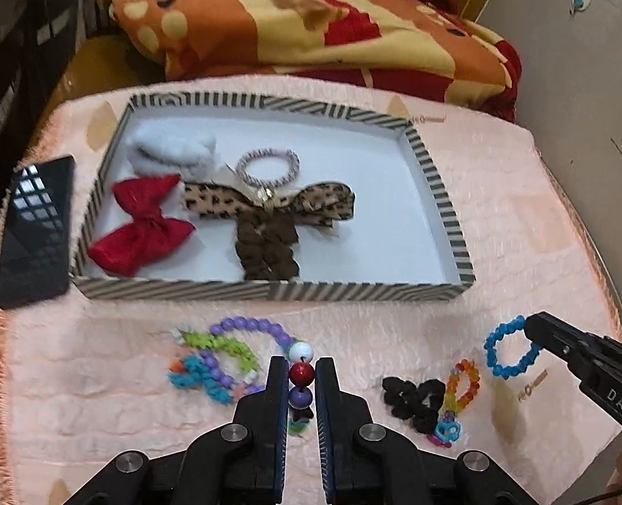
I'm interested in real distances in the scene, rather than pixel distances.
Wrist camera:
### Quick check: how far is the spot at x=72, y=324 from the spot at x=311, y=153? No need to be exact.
about 28 centimetres

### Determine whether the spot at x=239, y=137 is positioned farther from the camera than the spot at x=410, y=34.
nope

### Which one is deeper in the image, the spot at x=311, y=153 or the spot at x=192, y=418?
the spot at x=311, y=153

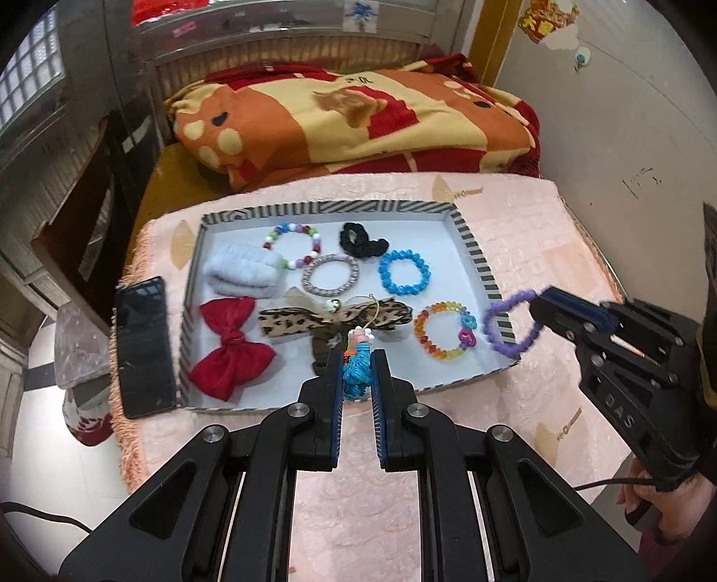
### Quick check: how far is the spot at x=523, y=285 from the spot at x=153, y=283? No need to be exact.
about 48 centimetres

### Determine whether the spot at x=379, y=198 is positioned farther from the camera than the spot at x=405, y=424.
yep

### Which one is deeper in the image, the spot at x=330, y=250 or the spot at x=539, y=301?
the spot at x=330, y=250

